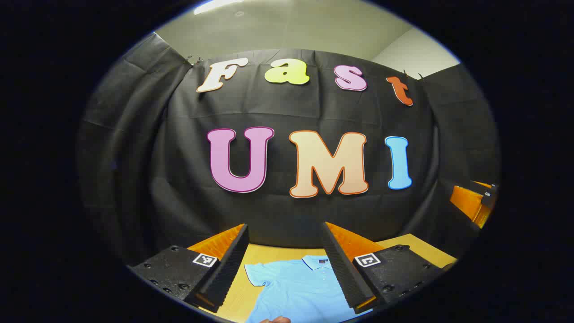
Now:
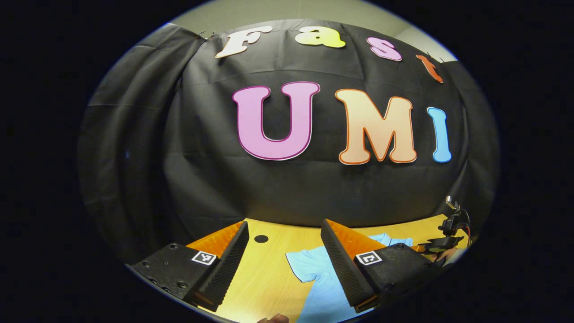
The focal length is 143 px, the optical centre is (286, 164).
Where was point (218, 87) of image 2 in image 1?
[197, 123]
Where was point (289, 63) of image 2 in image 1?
[254, 105]
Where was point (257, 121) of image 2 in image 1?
[225, 160]
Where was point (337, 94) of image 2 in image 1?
[290, 136]
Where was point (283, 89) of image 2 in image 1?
[245, 134]
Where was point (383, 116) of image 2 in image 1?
[332, 154]
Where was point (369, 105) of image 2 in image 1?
[319, 145]
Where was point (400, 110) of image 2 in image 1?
[352, 146]
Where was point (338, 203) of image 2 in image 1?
[293, 228]
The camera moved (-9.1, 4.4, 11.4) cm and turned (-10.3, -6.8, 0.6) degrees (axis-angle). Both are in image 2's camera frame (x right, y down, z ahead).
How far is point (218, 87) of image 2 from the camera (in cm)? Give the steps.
Same point in image 1: (197, 123)
Lens distortion: too large to triangulate
Depth ≈ 46.7 cm
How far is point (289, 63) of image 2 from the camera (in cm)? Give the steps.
Same point in image 1: (254, 105)
Lens distortion: too large to triangulate
Depth ≈ 42.1 cm
